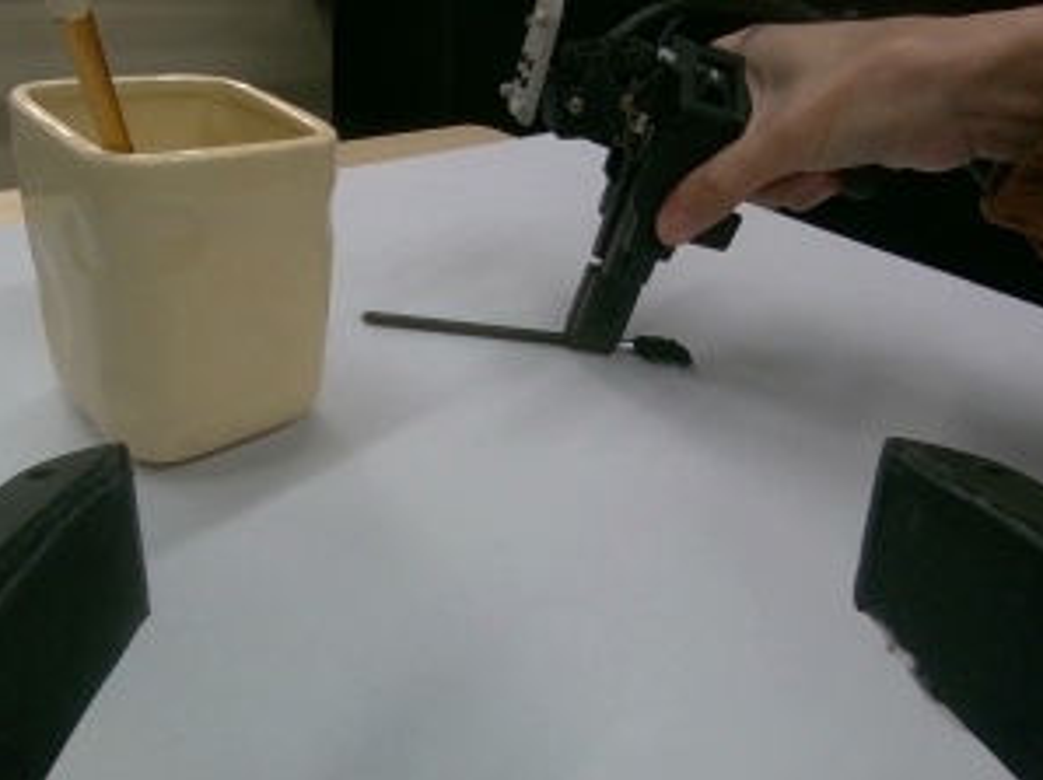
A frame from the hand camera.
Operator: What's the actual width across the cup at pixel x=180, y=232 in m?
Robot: 0.096 meters
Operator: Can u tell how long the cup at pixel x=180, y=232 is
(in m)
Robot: 0.135 meters
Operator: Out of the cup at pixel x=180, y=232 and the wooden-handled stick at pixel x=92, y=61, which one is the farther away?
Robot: the cup
